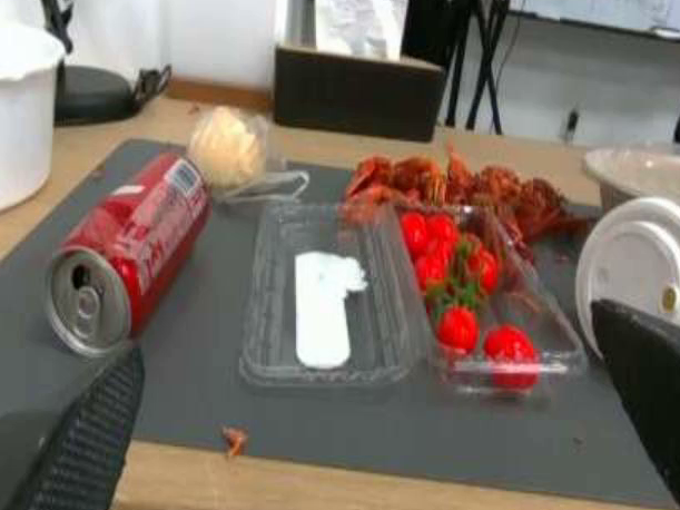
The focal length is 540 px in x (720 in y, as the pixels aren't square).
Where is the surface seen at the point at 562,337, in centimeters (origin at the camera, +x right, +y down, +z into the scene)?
(14.7, 4.2, 36.9)

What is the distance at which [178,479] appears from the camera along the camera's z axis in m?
0.275

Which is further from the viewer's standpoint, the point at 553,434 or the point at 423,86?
the point at 423,86

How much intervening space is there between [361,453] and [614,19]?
9.163 ft

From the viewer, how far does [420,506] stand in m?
0.285

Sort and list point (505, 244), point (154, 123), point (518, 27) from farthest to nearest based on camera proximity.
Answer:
point (518, 27), point (154, 123), point (505, 244)

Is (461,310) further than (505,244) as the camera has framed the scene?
No

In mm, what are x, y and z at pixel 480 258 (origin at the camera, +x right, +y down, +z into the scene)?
(108, 3, 433)

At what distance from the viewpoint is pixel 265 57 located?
81.2 cm

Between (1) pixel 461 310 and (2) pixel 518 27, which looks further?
(2) pixel 518 27

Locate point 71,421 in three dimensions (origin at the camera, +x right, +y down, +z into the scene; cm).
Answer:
(-4.5, 2.1, 8.9)

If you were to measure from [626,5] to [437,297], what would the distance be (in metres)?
2.677

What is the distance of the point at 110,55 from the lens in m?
0.835

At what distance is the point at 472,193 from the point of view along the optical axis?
1.894 ft

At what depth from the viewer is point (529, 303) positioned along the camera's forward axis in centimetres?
41.0

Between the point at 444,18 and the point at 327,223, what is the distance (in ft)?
6.978

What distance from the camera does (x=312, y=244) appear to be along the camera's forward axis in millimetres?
478

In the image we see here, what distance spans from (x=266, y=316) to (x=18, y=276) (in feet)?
0.597

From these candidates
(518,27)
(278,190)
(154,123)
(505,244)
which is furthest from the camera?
(518,27)

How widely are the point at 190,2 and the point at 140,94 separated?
0.440 ft

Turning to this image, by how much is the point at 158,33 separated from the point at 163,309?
543 millimetres

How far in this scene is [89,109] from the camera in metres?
0.658

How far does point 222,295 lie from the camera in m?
0.408
